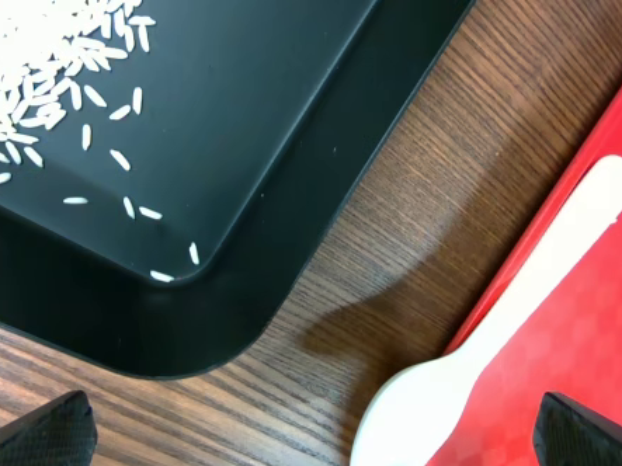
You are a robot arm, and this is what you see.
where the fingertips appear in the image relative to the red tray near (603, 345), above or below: Below.
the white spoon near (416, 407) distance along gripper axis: 57 mm.
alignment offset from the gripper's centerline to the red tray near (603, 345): Right: 131 mm / down: 57 mm.
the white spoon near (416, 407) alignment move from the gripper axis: Right: 37 mm / down: 54 mm.
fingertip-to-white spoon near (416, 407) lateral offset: Right: 37 mm.
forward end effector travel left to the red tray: 98 mm.
